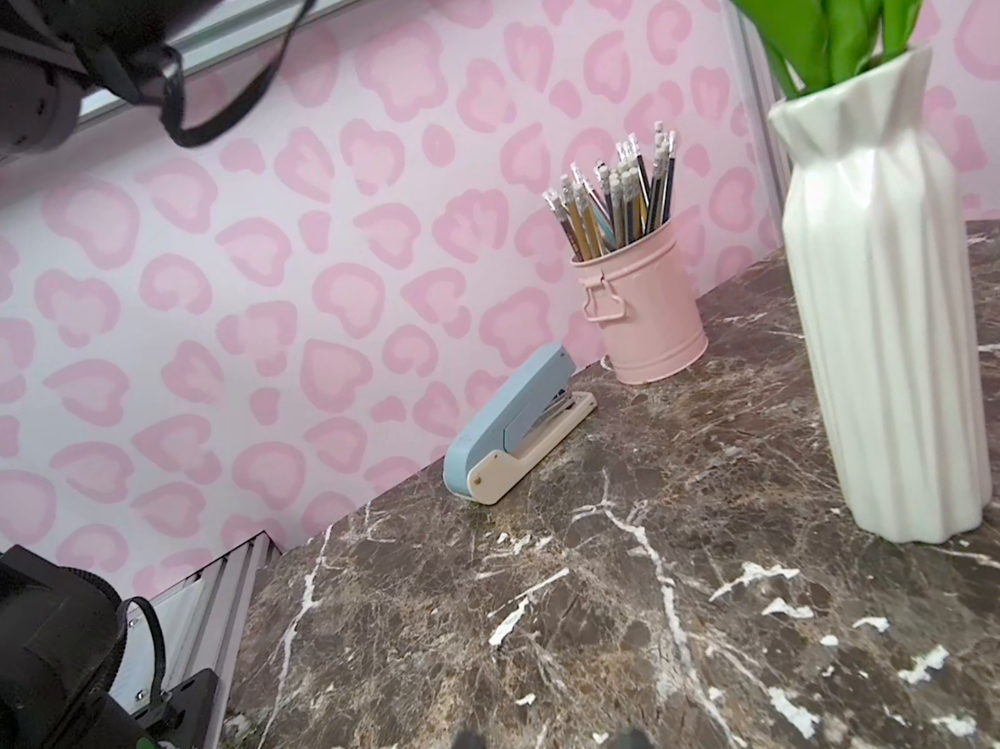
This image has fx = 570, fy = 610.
Suppose the white ribbed vase is centered in the frame; which way should the camera turn to center the blue stapler instead, right or left?
A: right B: left
Answer:
B
Suppose one were moved onto the camera's line of sight to the other, both keeping their distances. Which of the blue stapler or the white ribbed vase would be blocked?
A: the blue stapler B: the white ribbed vase
Answer:
A
From the viewpoint of someone looking back toward the camera, is the white ribbed vase left of the blue stapler?
A: no B: yes
Answer:
B
Moving your eyes downward from the top of the picture, which do you hit first: the blue stapler or the white ribbed vase?
A: the blue stapler B: the white ribbed vase
Answer:
B
Towing the blue stapler and the white ribbed vase away from the lens together, is the blue stapler the trailing one?
A: no B: yes
Answer:
A
